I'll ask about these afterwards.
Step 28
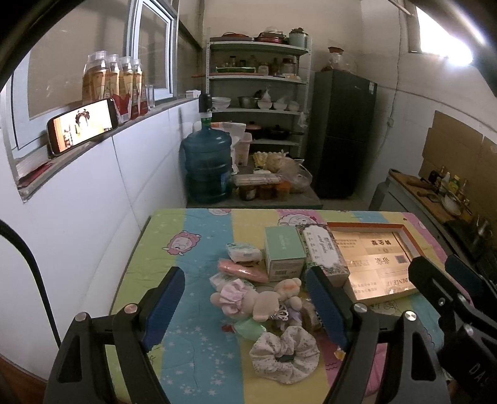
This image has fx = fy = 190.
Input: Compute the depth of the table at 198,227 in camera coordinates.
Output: Its depth is about 0.474m.
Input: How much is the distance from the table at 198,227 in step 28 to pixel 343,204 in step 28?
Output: I get 2.029m.
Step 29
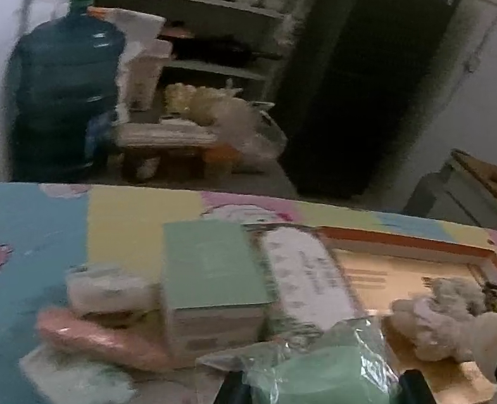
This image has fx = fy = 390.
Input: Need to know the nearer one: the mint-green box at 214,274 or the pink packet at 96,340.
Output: It's the pink packet.
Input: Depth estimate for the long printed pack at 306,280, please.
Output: Its depth is about 0.286m.
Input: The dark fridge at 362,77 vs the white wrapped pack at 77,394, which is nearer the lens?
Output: Looks like the white wrapped pack.
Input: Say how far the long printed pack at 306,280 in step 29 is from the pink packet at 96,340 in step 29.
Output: Roughly 0.157m.
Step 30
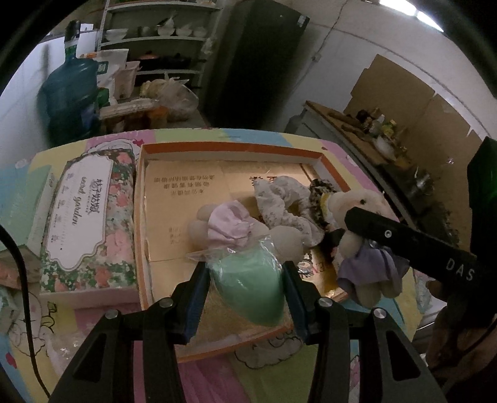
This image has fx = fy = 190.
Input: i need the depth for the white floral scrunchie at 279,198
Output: 0.203m, roughly.
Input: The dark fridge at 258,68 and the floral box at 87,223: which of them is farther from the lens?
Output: The dark fridge lies farther out.
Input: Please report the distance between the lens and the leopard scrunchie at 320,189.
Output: Roughly 0.237m from the viewpoint.
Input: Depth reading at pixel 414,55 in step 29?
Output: Approximately 1.825m.
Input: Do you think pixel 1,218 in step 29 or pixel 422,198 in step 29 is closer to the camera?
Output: Pixel 1,218 in step 29.
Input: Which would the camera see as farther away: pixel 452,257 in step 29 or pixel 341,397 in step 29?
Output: Pixel 452,257 in step 29 is further away.
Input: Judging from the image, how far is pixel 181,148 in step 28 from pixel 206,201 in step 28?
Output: Straight line: 0.327m.
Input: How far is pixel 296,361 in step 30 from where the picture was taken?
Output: That's 0.136m.
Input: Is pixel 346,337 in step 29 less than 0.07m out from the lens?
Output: no
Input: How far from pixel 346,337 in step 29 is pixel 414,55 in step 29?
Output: Roughly 2.071m.
